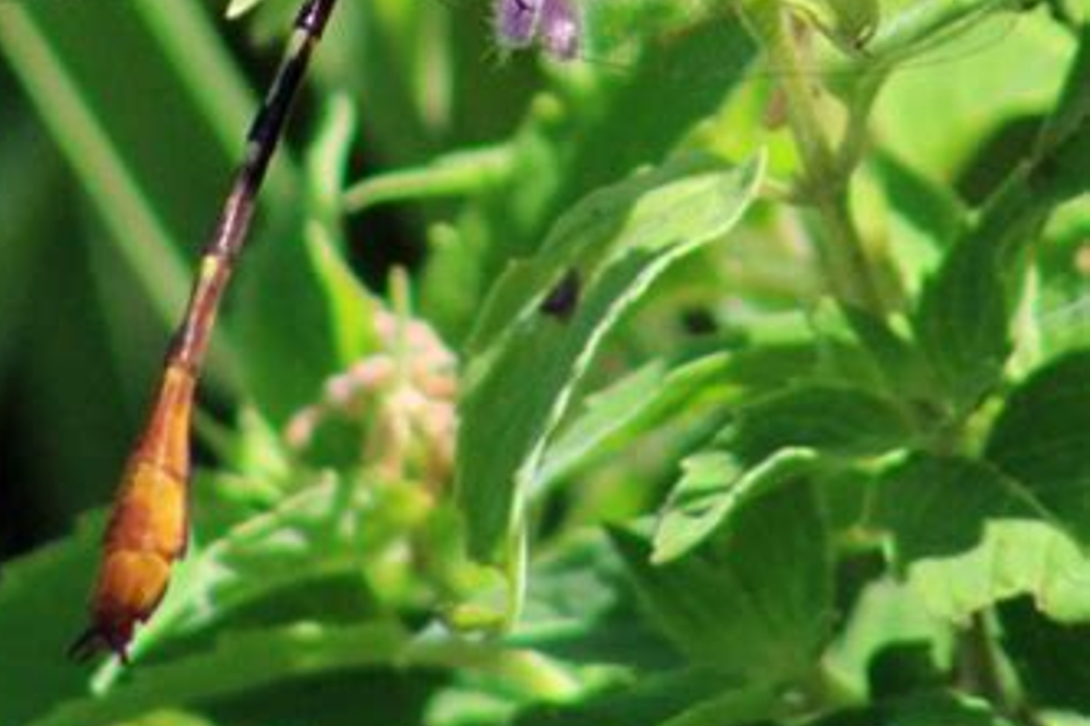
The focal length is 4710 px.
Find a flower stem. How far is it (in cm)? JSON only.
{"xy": [822, 165], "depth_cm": 23.1}
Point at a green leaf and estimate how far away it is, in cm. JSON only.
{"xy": [563, 340], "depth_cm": 22.0}
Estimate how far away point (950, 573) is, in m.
0.219
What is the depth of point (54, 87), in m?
0.307
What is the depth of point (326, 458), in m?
0.259
